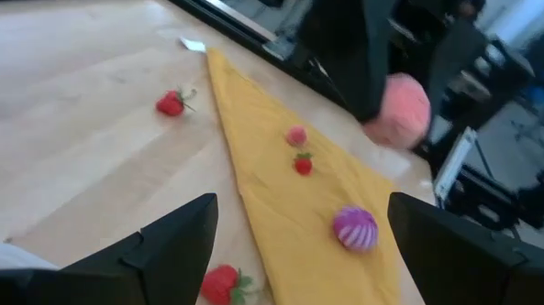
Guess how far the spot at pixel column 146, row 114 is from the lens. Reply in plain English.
From the lens, the spot at pixel column 146, row 114 is about 37.8 cm away.
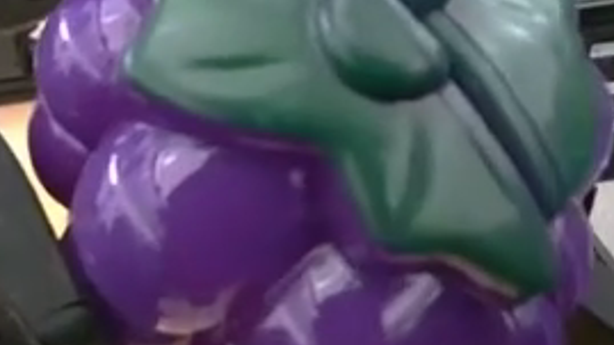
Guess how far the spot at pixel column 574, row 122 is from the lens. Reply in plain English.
From the lens, the spot at pixel column 574, row 122 is about 7.1 cm away.
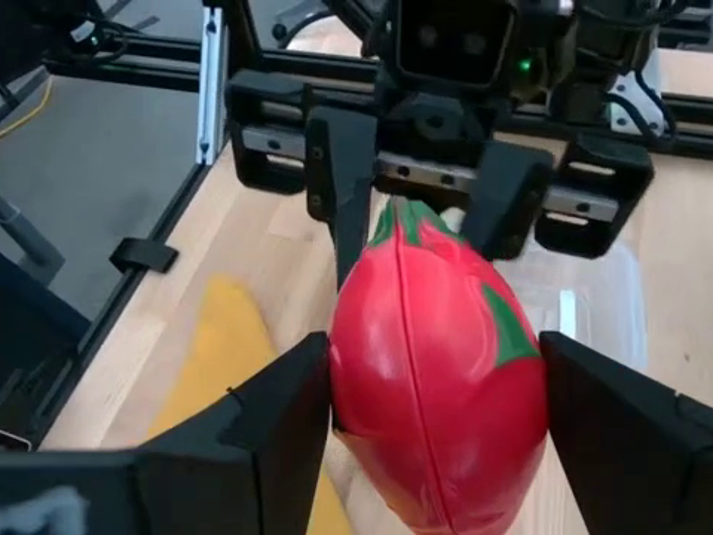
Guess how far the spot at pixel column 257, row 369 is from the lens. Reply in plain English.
From the lens, the spot at pixel column 257, row 369 is about 36.6 cm away.
